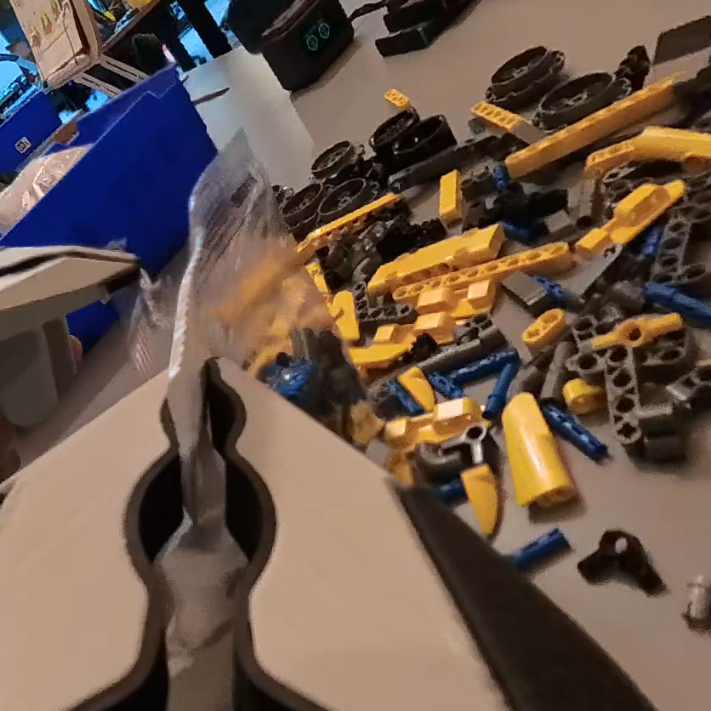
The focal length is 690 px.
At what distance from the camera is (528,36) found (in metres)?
0.466

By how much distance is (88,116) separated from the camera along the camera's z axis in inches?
25.72

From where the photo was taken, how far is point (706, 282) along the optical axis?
0.234 metres

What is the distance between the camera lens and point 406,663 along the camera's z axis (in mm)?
72

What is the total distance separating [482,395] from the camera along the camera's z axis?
0.828ft

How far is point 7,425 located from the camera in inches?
10.76

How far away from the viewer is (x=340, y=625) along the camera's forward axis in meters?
0.075
